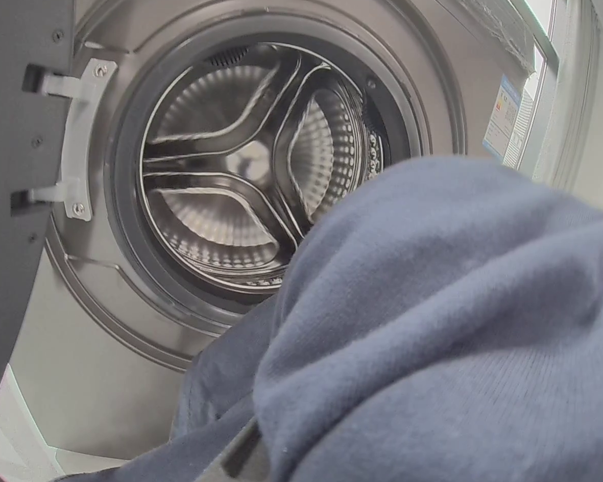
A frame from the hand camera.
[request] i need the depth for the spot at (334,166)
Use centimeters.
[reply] 56.4
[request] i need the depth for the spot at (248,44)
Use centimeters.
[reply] 20.1
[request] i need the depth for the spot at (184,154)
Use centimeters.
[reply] 45.9
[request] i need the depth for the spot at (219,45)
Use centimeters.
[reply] 18.5
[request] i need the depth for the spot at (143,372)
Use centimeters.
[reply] 25.6
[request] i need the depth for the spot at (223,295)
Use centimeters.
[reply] 31.6
